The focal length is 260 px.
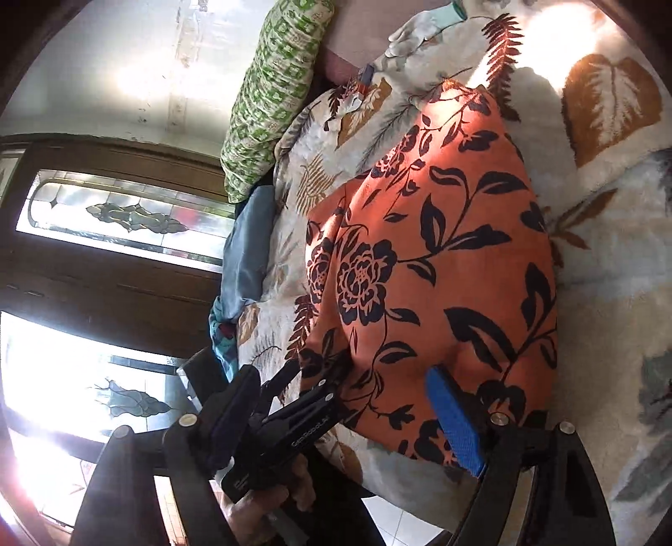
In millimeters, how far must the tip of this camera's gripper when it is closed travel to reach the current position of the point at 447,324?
63

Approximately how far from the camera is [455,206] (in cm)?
14.4

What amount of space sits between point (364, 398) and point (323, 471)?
0.19 m

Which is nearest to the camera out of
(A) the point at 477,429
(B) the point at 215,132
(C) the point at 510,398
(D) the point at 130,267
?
(A) the point at 477,429

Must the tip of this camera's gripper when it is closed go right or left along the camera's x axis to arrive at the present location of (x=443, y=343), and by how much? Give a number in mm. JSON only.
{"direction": "right", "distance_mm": 57}

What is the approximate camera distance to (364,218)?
0.732ft

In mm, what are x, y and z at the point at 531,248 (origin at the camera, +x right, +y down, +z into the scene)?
(102, -25, 109)

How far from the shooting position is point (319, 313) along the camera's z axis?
0.25 metres

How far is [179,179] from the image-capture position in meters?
1.00

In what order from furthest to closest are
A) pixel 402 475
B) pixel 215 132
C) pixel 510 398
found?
pixel 215 132 → pixel 402 475 → pixel 510 398

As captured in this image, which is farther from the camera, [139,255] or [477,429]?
[139,255]

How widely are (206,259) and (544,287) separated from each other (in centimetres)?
125.0

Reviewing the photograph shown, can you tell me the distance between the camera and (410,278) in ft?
0.54

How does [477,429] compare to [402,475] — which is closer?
[477,429]

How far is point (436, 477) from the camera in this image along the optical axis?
15.7 cm

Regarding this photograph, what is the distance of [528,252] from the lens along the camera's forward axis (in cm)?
10.9

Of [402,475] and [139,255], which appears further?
[139,255]

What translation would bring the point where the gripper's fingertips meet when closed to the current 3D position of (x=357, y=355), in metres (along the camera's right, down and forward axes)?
(0.012, 0.011, 0.069)

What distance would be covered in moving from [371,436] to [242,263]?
50.6cm

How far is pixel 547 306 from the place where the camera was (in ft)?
0.33

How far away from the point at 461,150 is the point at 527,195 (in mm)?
58

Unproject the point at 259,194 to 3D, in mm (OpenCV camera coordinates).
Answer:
(-216, -269, 626)

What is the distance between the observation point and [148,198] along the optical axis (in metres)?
0.91

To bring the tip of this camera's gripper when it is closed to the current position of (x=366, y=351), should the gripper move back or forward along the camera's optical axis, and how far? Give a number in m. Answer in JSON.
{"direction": "forward", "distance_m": 0.060}

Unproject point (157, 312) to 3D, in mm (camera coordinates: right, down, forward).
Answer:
(-809, 75, 928)

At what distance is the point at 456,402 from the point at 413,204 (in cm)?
14.1

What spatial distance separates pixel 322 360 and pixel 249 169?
61.7cm
